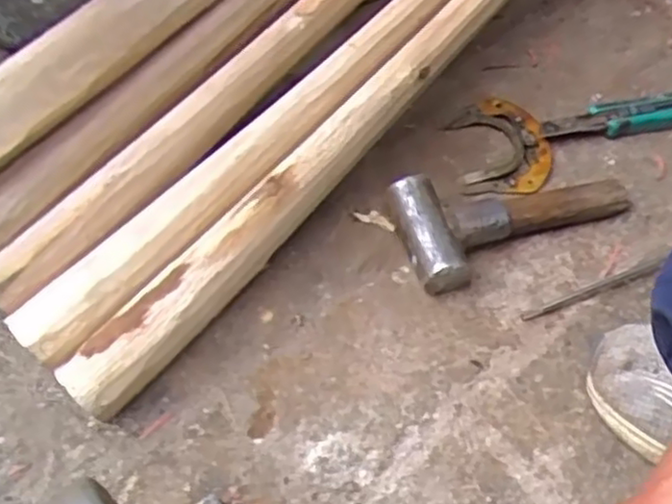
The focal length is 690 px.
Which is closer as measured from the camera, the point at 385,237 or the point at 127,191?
the point at 127,191

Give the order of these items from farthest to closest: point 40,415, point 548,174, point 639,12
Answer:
point 639,12, point 548,174, point 40,415

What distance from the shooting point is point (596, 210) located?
0.571 meters

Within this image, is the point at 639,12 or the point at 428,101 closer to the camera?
the point at 428,101

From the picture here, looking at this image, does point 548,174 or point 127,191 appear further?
point 548,174

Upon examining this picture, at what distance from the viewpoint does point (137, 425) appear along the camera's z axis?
47.9 centimetres

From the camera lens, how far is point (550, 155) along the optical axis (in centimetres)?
61.4

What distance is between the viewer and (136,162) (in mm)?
522

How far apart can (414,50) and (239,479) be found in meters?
0.356

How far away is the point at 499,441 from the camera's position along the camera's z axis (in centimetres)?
48.1

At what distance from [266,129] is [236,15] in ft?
0.379

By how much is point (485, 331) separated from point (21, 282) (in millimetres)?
340

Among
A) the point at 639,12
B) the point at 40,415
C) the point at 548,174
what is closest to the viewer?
the point at 40,415

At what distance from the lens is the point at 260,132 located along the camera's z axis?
1.763 feet

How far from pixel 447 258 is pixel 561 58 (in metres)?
0.304

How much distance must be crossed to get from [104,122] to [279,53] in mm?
154

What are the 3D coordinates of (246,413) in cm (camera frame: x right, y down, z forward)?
(-6.3, 11.4, 48.7)

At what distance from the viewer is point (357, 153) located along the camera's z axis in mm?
538

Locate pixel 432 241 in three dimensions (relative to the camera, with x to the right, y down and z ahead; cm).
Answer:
(7.3, -0.8, 51.9)

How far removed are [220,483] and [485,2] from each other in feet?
1.414

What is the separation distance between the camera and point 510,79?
672mm

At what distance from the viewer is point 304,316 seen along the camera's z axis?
0.527 meters

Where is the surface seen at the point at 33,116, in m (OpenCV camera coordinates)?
(-0.220, -0.098, 0.499)
